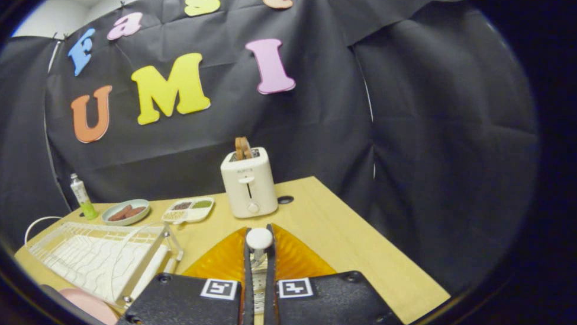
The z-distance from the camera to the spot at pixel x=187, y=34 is 23.2 inches.
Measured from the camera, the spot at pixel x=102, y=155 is 22.5 inches away.
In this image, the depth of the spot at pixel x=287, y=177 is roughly 32.9 inches.
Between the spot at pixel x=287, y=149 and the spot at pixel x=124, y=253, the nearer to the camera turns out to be the spot at pixel x=124, y=253.
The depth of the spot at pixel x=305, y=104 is 31.2 inches.
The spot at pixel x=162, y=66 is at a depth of 23.6 inches.
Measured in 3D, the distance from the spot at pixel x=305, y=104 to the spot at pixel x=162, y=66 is 26.8 inches.
